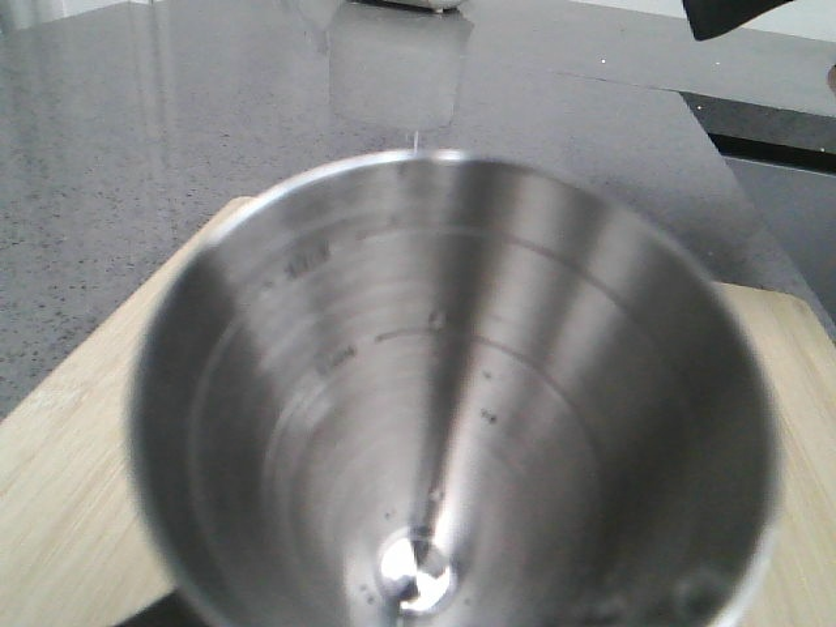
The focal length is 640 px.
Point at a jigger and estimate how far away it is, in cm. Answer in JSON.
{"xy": [444, 417], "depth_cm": 11.4}
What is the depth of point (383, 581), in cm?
12.5
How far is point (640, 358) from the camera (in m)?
0.089
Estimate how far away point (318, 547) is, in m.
0.111
